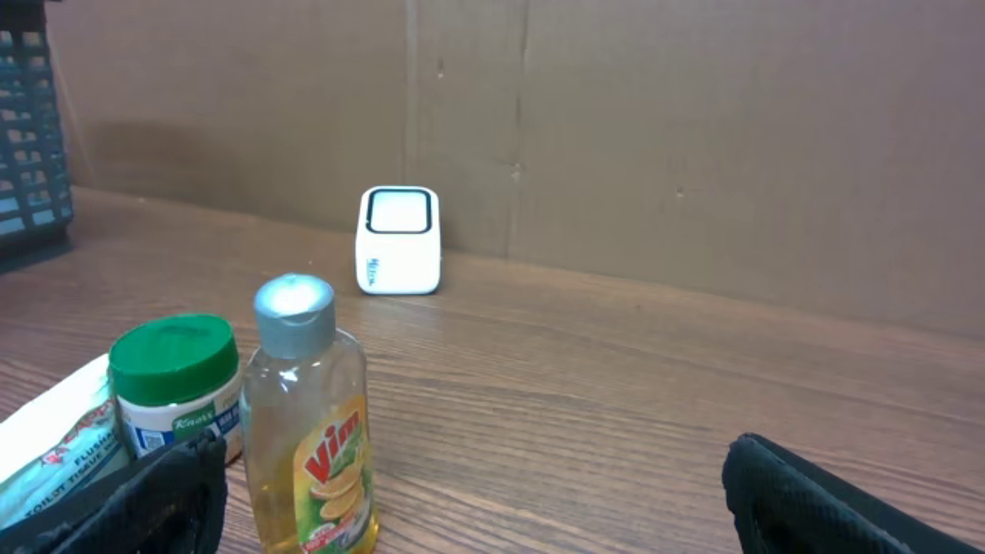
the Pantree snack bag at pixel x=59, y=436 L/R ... left
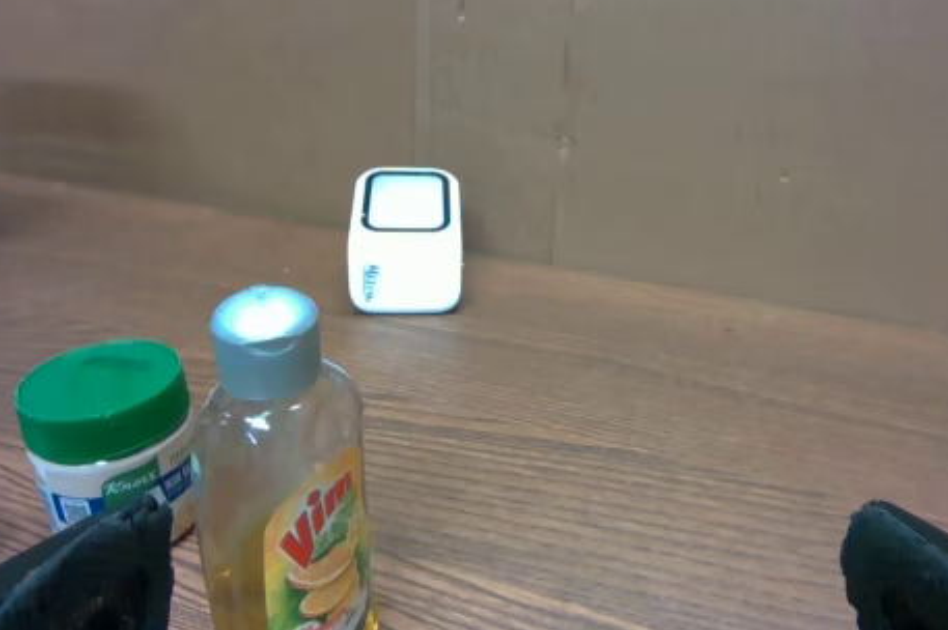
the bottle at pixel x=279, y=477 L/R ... left
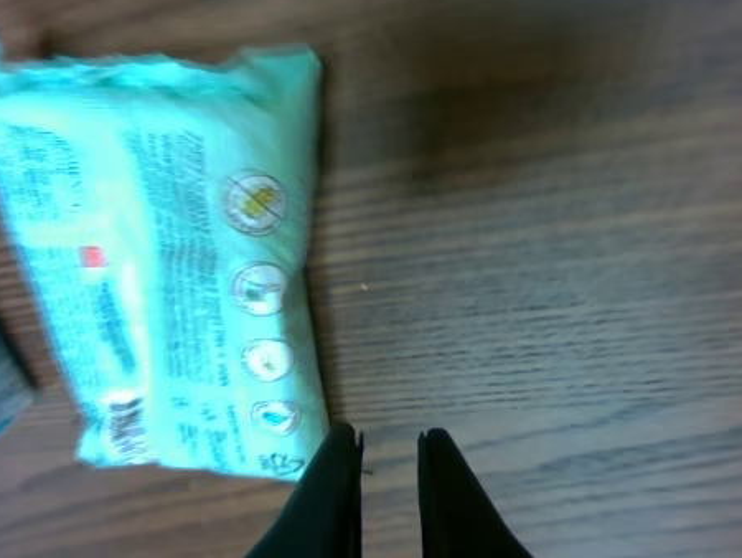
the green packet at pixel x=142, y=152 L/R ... left
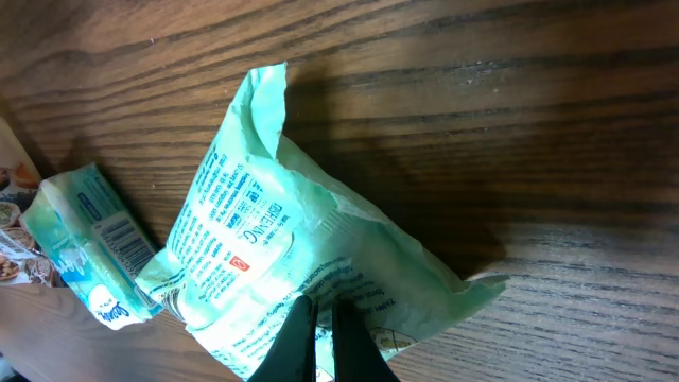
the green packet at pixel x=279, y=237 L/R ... left
